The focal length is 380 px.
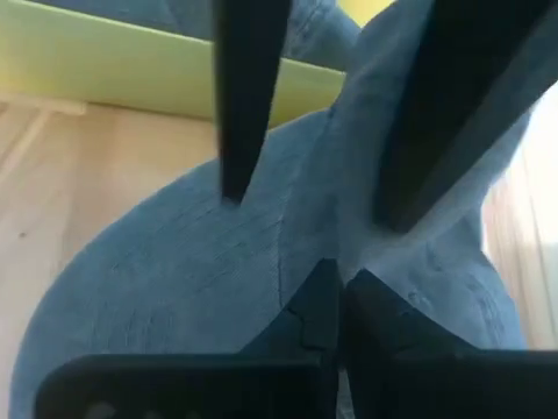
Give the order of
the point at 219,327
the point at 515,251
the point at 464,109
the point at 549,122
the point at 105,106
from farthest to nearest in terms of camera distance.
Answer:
the point at 549,122 → the point at 515,251 → the point at 105,106 → the point at 219,327 → the point at 464,109

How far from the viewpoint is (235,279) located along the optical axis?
4.53 inches

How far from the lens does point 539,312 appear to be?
247 mm

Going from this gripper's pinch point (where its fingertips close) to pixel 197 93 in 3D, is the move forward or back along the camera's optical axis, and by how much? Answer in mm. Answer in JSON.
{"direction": "forward", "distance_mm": 78}

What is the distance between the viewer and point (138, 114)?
7.87 inches

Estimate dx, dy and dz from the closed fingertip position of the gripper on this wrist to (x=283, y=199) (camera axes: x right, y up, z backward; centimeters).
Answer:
(-1.6, 2.2, -0.8)

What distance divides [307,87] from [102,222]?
11.5 centimetres

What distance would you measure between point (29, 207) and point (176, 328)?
0.105 m

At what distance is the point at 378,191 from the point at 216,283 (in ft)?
0.183

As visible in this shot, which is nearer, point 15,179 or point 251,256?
point 251,256

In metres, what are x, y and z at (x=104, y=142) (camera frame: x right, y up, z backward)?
(-0.086, 0.033, -0.191)

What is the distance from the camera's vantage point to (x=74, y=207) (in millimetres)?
178

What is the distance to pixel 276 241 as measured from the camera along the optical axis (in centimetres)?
11.5

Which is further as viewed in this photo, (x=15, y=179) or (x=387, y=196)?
(x=15, y=179)

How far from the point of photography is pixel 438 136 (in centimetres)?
8.0

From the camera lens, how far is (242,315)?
11.3cm

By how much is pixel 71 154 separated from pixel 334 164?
5.54 inches

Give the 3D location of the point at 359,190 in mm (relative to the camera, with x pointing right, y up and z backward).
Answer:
(22, 5, -99)

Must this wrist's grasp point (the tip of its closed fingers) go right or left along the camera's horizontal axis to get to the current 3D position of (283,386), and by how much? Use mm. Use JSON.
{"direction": "left", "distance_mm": 18}

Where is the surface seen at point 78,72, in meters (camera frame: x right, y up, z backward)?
(-0.089, 0.061, -0.173)

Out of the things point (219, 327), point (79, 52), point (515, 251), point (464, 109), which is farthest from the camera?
point (515, 251)

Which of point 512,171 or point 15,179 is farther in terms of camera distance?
point 512,171

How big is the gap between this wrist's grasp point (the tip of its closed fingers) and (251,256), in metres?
0.028

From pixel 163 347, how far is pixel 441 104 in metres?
0.101

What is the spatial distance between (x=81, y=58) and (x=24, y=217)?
73 mm

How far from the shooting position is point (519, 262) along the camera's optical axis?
25.4 centimetres

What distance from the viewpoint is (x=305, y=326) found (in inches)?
2.59
